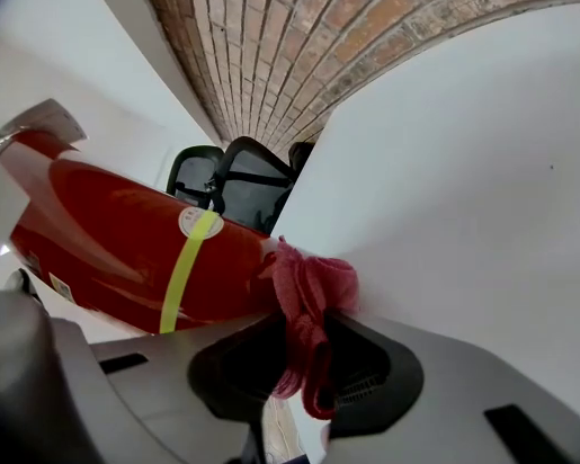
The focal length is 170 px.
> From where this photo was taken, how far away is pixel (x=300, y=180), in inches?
Looking through the camera, pixel (x=300, y=180) is about 19.6 in away.
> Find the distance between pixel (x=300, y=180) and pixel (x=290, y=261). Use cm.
In the real scene, pixel (x=300, y=180) and pixel (x=290, y=261) are separated by 43.2 cm, point to point.
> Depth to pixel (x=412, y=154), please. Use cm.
Looking through the camera, pixel (x=412, y=154) is about 14.6 cm away.
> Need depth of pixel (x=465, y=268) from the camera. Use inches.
Seen from the camera, pixel (x=465, y=268) lies at a depth of 3.0 in.
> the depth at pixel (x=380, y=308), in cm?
Pixel (x=380, y=308) lies at roughly 12.8 cm from the camera.
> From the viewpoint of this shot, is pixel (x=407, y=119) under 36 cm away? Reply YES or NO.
YES
